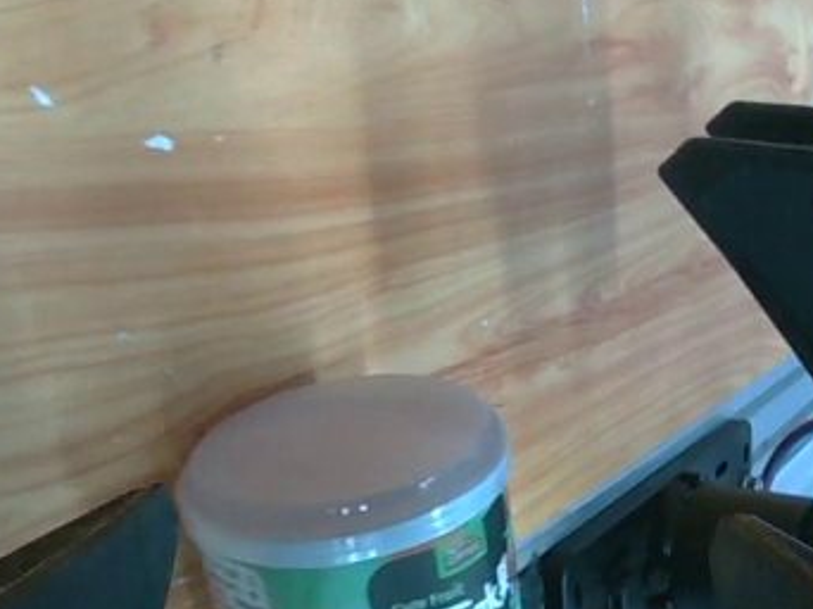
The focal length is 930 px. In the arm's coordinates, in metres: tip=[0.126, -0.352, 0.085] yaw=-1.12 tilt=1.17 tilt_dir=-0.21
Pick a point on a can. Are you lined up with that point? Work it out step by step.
Can: at (343, 505)
Spot straight below the gripper: (317, 510)
Offset right in the picture ≈ 0.004 m
Offset up in the picture ≈ 0.000 m
Picture right, in the arm's axes = (cos(yaw), sin(yaw)) = (cos(-1.12), sin(-1.12)) = (0.436, -0.900)
Picture up, in the arm's axes = (-sin(yaw), cos(yaw)) = (0.900, 0.436)
Move = offset right × picture right + offset up × picture up = 0.004 × (0.436, -0.900) + 0.000 × (0.900, 0.436) = (0.002, -0.004) m
New position = tip + move = (0.126, -0.352) + (0.002, -0.004) = (0.128, -0.356) m
Distance to move = √(0.002² + (-0.004)²) = 0.004 m
Lined up (within 0.02 m)? 0.004 < 0.02, so yes
